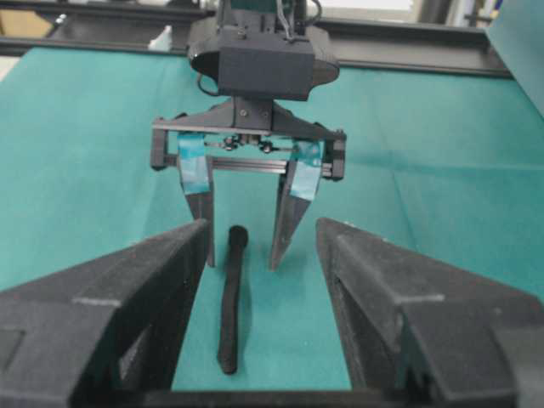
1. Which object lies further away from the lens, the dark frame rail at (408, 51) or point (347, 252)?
the dark frame rail at (408, 51)
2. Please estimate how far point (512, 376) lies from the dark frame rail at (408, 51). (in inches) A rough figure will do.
34 inches
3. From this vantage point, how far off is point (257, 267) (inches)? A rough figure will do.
18 inches
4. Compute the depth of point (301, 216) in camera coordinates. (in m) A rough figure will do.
0.40 metres
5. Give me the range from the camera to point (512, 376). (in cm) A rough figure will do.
8 centimetres
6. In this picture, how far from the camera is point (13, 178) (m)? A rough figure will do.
0.52 metres
